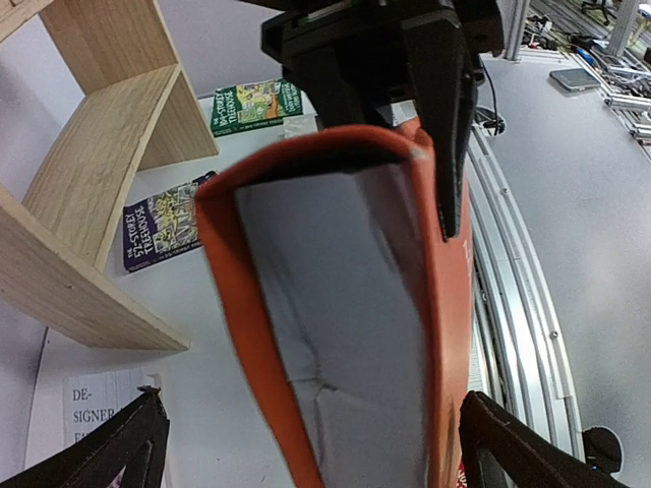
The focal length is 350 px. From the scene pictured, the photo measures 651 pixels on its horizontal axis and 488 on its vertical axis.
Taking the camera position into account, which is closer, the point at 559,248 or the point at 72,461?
the point at 72,461

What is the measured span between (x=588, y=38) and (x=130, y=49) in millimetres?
3766

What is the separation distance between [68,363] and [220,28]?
755 mm

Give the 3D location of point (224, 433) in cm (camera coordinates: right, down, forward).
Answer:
(-11.5, 24.5, 37.8)

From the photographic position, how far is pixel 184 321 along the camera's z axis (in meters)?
0.47

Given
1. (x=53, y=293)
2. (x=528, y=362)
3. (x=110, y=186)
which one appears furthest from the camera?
(x=528, y=362)

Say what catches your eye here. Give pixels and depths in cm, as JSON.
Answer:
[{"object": "paperback", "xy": [168, 234], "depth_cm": 53.6}]

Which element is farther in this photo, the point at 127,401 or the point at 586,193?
the point at 586,193

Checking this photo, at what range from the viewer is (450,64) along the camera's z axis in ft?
0.33

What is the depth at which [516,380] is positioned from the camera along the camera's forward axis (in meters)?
0.35

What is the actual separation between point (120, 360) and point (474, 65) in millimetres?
551

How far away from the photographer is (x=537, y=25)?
2.26 meters

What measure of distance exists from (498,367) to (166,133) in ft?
2.19

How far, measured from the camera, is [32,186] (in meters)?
0.37

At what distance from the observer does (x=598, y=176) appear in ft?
1.63

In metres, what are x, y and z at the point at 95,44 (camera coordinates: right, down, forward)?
(-0.357, -0.313, 0.421)

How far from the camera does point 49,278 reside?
0.26 m

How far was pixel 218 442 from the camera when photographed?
37.1cm
